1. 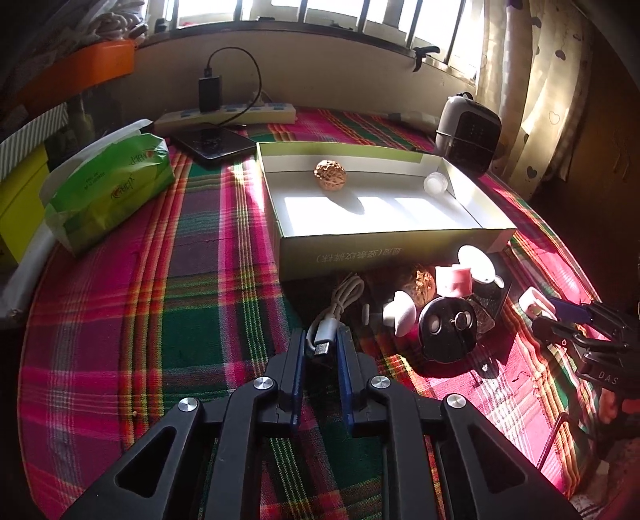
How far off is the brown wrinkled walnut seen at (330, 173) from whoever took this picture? 21.3 cm
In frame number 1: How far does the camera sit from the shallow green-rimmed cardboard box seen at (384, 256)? 16.0 cm
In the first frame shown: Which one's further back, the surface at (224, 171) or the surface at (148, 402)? the surface at (224, 171)
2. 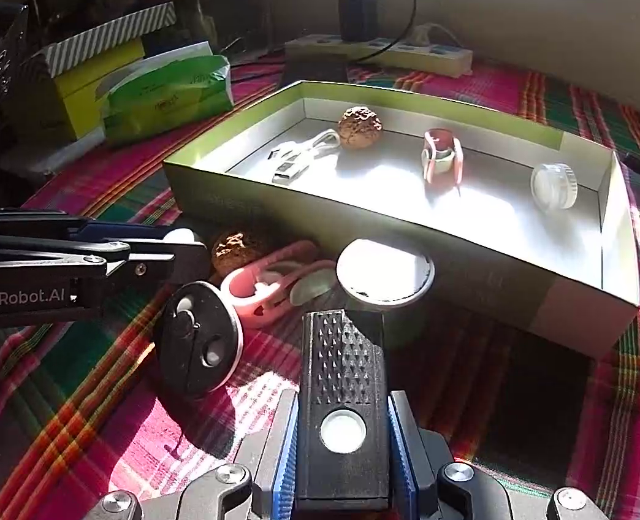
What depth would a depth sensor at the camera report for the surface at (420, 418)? 12.0 cm
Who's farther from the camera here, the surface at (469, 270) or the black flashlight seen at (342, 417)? the surface at (469, 270)
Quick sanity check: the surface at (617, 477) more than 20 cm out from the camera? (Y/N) N
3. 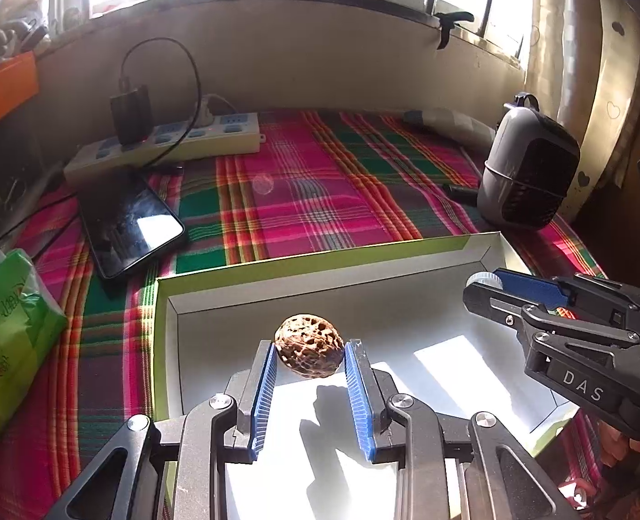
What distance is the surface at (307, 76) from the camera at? 37.3 cm
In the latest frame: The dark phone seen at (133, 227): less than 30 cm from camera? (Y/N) Y
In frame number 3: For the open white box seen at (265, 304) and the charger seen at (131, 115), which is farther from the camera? the charger
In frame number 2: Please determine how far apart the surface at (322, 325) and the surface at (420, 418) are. 4.7 cm
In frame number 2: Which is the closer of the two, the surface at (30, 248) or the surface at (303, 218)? the surface at (30, 248)
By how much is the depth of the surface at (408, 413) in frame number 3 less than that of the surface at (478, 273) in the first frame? 7.6 cm
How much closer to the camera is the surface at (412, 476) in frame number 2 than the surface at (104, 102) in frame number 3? 20.1 cm
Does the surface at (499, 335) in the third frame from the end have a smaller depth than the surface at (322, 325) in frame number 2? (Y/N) N
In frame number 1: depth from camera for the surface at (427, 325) 12.8 cm
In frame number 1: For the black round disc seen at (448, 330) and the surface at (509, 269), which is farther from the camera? the surface at (509, 269)
